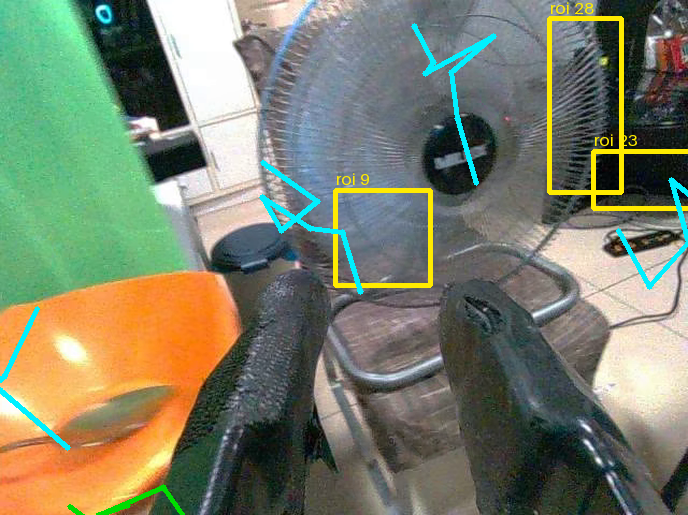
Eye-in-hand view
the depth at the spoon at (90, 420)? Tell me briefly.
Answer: Roughly 24.1 cm from the viewpoint.
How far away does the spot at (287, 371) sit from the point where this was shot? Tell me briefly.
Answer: 6.5 cm.
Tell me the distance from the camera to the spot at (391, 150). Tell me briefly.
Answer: Looks like 46.5 cm.
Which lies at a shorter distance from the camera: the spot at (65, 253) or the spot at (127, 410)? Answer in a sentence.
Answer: I'd say the spot at (127, 410).
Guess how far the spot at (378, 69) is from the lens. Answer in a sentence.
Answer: The depth is 44.2 cm.
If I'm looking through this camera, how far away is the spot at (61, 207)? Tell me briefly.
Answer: Around 27.4 cm.
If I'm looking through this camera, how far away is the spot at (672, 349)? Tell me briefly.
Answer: Close to 96.7 cm.
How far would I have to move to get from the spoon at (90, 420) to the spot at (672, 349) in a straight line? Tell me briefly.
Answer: Roughly 113.7 cm.
